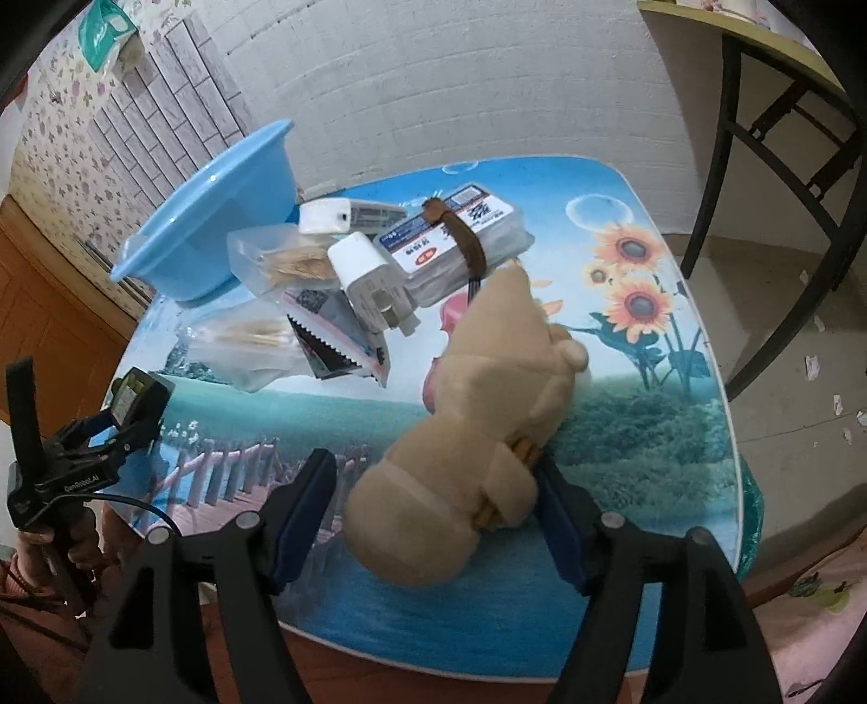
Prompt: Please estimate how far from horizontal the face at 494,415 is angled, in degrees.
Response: about 37°

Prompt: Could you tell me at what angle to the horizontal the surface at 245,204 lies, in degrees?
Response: about 70°

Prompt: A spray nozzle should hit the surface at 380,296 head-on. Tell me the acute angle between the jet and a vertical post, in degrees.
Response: about 85°

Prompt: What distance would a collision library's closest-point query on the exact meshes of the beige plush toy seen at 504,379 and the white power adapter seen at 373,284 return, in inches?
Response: about 2.0 inches

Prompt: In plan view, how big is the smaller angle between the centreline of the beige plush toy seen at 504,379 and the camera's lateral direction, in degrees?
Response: about 60°

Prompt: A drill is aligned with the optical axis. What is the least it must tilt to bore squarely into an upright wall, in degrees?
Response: about 53°

